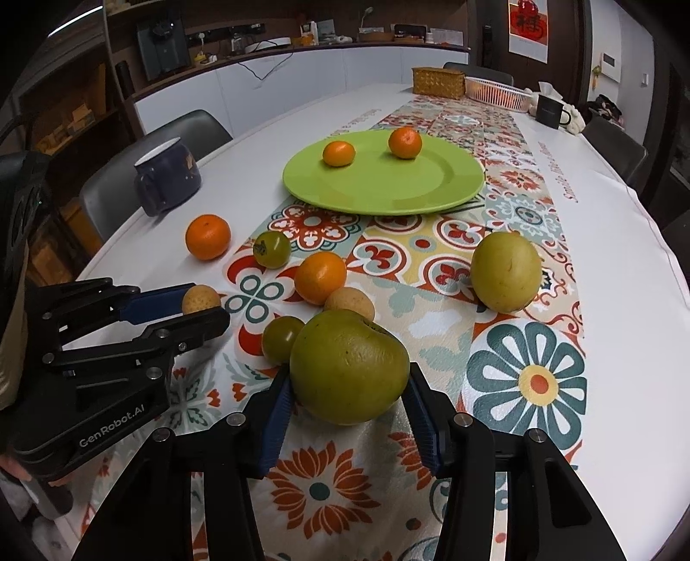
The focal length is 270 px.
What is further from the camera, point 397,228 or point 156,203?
point 156,203

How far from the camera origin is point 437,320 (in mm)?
158

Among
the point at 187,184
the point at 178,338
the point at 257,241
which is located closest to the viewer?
the point at 178,338

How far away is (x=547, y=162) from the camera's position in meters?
0.313

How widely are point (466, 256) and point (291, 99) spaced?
1456 millimetres

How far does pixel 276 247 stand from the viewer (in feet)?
0.594

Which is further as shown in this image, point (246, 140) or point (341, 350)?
point (246, 140)

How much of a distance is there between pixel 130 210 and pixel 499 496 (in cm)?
59.5

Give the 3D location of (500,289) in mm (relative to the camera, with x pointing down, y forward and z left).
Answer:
(-4, 132, -85)

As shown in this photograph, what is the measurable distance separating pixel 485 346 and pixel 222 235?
212mm

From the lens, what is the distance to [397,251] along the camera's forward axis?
0.197 meters

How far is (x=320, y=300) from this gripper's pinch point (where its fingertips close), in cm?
4.9

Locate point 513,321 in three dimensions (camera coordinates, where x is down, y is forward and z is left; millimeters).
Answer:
(16, 151, -108)

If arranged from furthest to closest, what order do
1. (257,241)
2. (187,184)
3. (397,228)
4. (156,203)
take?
(187,184) > (156,203) > (397,228) > (257,241)

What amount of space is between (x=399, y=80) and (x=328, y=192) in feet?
6.035

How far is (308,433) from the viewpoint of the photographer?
124 mm

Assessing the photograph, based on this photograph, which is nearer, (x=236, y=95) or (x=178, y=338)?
(x=178, y=338)

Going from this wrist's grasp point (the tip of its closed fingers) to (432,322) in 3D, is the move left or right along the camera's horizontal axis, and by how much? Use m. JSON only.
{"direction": "right", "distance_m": 0.050}

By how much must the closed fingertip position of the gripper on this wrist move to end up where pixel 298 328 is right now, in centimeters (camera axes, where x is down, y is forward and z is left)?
(-2.0, 0.8, 2.8)

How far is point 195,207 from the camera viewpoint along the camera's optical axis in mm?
285

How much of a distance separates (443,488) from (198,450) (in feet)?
0.359

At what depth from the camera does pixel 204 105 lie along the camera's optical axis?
0.733 metres

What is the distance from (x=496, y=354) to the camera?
0.456 feet

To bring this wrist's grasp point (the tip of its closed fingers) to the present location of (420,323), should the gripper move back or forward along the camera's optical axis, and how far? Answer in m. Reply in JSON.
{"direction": "forward", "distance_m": 0.029}

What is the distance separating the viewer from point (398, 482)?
104 millimetres

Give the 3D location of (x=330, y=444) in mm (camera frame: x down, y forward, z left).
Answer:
(74, 119, 9)

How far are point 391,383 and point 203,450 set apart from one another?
0.067 meters
